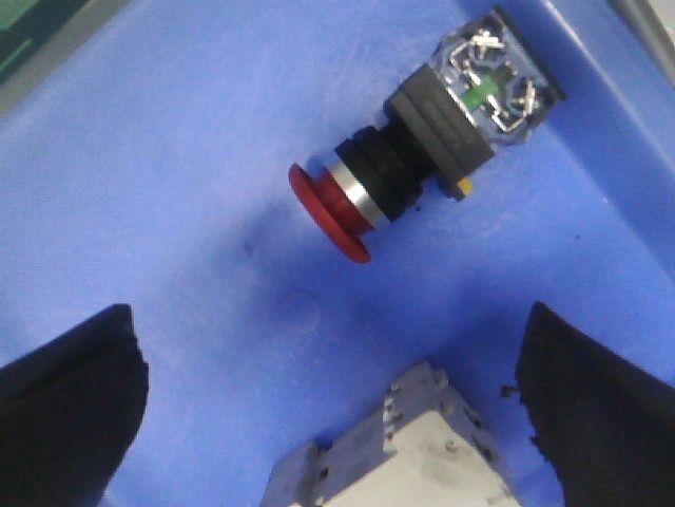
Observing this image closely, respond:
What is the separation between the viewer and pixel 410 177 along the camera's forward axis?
0.154 metres

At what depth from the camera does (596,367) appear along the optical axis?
0.078m

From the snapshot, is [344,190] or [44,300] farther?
[44,300]

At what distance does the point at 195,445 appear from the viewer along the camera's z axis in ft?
0.667

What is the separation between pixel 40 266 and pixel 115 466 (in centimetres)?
14.1

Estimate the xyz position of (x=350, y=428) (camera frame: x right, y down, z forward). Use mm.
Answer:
(5, 72, 190)

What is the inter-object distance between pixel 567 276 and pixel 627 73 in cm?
6.9

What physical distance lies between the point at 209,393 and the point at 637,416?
0.537 feet

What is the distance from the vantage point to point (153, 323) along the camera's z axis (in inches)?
7.91

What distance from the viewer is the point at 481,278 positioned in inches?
7.24

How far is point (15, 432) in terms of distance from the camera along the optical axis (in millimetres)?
64

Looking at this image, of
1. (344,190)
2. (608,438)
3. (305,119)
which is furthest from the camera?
(305,119)

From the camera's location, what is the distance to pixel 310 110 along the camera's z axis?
18.3cm

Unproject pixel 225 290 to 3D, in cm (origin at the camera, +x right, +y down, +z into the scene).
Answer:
(-4.3, 2.3, 19.6)

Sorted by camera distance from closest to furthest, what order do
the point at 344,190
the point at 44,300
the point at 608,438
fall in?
1. the point at 608,438
2. the point at 344,190
3. the point at 44,300

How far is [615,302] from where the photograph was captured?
0.180 meters

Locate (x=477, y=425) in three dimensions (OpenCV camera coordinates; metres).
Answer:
(0.045, 0.063, 0.168)

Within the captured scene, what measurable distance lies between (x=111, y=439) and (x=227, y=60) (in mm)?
138

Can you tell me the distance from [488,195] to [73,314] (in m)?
0.164

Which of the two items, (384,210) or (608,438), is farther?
(384,210)

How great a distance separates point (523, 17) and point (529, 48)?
0.016 m

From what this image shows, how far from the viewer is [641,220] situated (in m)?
0.171

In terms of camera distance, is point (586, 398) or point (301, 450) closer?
point (586, 398)
